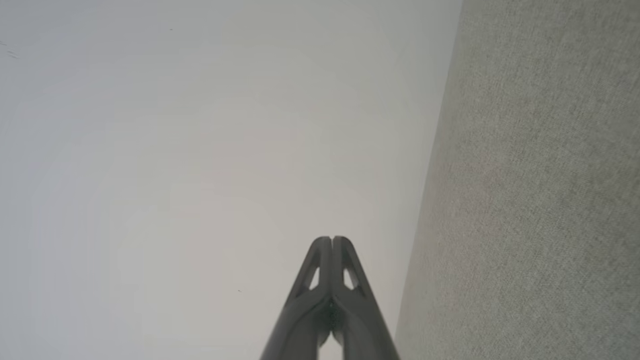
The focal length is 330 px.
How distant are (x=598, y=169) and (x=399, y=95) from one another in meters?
0.45

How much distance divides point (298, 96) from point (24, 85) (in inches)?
18.66

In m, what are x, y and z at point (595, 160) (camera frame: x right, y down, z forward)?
(0.128, -0.009, 0.150)

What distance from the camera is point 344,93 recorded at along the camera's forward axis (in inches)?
22.57

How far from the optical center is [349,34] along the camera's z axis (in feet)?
1.74

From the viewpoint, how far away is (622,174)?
13.6cm

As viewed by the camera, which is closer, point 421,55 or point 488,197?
point 488,197

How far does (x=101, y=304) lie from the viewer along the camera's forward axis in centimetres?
79.8

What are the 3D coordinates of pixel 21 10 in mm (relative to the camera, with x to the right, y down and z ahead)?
(-469, -267, 518)

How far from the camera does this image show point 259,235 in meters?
0.71

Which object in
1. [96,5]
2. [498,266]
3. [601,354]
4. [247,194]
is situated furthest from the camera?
[247,194]

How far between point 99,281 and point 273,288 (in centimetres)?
40.4

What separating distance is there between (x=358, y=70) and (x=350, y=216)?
11.33 inches

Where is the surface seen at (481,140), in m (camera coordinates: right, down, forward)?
(0.127, -0.031, 0.259)

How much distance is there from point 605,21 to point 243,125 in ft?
1.74

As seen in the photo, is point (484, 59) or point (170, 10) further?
point (170, 10)

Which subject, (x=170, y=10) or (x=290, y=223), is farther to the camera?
(x=290, y=223)

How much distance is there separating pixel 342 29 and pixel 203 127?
0.29 metres

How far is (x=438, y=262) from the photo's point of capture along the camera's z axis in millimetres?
340

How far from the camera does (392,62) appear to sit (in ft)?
1.79

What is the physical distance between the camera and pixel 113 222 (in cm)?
69.4

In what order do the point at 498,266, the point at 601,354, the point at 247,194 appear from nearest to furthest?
the point at 601,354, the point at 498,266, the point at 247,194

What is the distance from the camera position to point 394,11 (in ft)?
1.68
